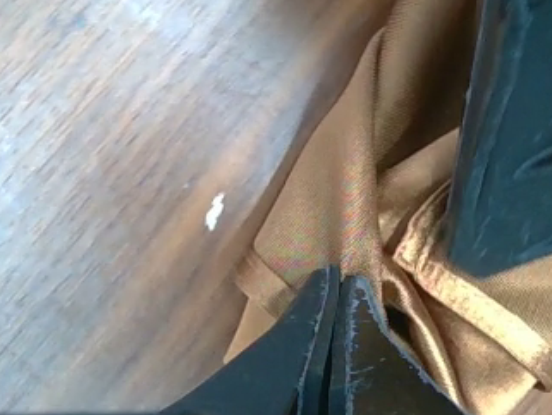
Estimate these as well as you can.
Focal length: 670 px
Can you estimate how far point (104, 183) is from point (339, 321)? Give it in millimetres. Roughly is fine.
76
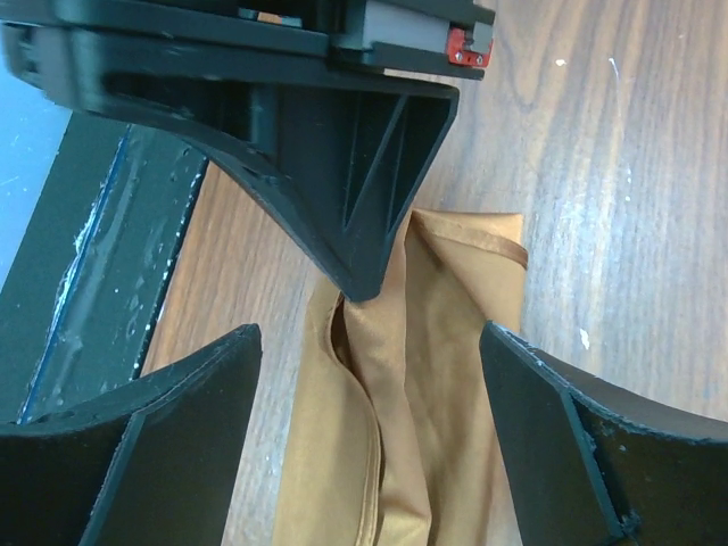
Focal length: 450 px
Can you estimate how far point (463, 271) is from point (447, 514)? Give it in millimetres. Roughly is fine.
109
